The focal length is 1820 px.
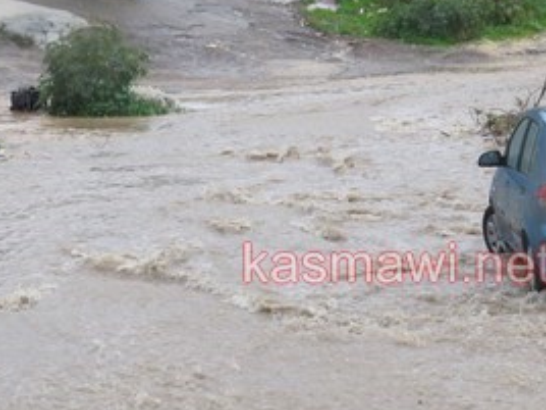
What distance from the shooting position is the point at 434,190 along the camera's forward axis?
829 inches

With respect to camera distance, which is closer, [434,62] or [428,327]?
[428,327]

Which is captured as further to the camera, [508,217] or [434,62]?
[434,62]

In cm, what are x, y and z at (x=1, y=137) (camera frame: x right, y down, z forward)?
(-418, -103, 2849)

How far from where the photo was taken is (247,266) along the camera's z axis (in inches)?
655

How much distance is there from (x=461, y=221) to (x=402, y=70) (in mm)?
21889

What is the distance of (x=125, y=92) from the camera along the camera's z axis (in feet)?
105

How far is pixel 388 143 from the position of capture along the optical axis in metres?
26.1

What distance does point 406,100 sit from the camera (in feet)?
107

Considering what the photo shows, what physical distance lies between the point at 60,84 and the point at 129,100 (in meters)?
1.23

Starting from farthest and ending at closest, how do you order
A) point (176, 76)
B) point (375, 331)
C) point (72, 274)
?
point (176, 76), point (72, 274), point (375, 331)

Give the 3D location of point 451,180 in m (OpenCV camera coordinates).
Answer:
(2.14, -0.30, 21.85)

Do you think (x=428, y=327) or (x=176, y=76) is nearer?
(x=428, y=327)

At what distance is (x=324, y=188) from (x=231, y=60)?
19.2 metres

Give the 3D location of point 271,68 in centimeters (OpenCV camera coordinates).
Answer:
(-1, -298, 4005)

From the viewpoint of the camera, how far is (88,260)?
56.2 ft

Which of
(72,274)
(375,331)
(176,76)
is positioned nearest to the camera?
(375,331)

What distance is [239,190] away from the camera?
21394mm

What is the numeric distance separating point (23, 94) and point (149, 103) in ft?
7.25

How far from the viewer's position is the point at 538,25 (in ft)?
145

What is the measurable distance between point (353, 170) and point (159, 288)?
778 centimetres

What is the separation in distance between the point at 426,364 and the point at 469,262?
363cm

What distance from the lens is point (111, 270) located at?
1663 centimetres
